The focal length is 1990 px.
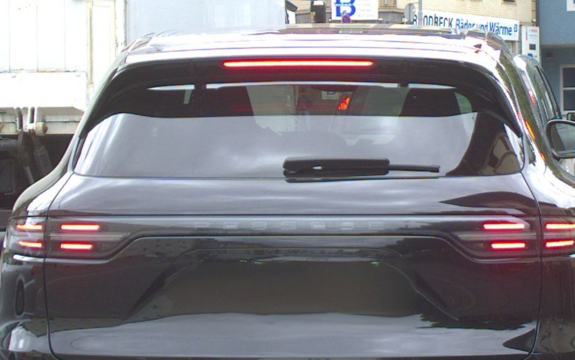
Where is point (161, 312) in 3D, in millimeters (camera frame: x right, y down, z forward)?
(-352, 368, 5609)

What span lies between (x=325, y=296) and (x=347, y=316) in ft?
0.36

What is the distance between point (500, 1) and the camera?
74.6 metres

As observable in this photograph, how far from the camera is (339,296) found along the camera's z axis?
5531mm

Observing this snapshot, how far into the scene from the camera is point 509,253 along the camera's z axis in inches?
221

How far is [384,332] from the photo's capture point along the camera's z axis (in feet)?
18.1

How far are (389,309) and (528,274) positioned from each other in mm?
400

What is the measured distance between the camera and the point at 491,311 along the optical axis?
551cm

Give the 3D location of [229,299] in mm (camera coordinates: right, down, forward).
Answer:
(-164, 334, 5645)

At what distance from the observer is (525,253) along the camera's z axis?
5645 mm

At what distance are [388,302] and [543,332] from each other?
44 centimetres

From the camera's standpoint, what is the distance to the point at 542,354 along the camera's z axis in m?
5.60

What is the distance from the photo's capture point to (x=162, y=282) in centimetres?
553

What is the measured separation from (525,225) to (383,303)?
19.6 inches

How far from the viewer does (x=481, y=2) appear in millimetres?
73246

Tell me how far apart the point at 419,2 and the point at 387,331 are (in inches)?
2531

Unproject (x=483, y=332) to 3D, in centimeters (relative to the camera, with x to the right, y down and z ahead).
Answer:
(56, 43, 568)
